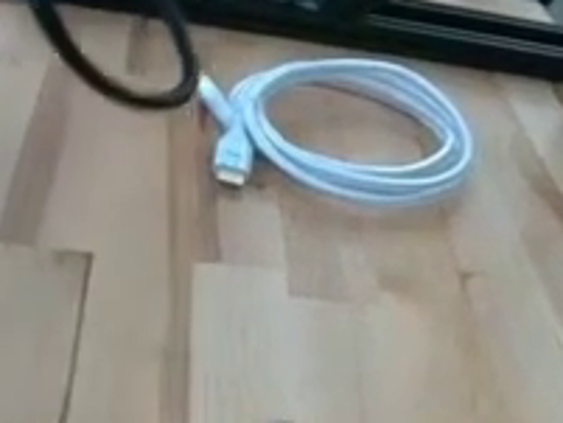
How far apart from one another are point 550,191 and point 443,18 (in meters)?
0.212

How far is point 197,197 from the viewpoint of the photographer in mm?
470

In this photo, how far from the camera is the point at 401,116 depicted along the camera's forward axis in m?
0.592

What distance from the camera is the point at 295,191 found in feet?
1.613

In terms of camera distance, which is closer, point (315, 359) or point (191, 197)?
point (315, 359)

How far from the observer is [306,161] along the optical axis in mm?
487

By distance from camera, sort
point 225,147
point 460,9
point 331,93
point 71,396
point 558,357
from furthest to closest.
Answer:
point 460,9 → point 331,93 → point 225,147 → point 558,357 → point 71,396

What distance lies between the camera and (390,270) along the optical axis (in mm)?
445

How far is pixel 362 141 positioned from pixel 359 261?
126 mm

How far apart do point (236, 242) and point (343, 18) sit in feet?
0.895

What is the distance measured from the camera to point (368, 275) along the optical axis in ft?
1.436

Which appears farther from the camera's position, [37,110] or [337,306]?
[37,110]

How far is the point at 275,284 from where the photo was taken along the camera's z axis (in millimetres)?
419

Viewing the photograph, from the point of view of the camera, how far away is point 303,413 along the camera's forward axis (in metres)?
0.353

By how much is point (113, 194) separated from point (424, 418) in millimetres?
194

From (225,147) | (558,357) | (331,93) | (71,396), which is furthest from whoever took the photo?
(331,93)

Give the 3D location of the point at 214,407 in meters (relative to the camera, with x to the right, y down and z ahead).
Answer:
(-0.025, 0.076, 0.349)

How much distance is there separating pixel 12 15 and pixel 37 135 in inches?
5.89

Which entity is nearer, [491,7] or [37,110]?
[37,110]

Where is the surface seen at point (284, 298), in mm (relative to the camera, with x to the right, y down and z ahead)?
(2, 40, 412)

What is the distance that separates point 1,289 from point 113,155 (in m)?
0.123

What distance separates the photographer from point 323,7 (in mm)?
656

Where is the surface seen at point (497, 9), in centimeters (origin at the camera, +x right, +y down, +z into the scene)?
(18.3, -16.9, 76.8)
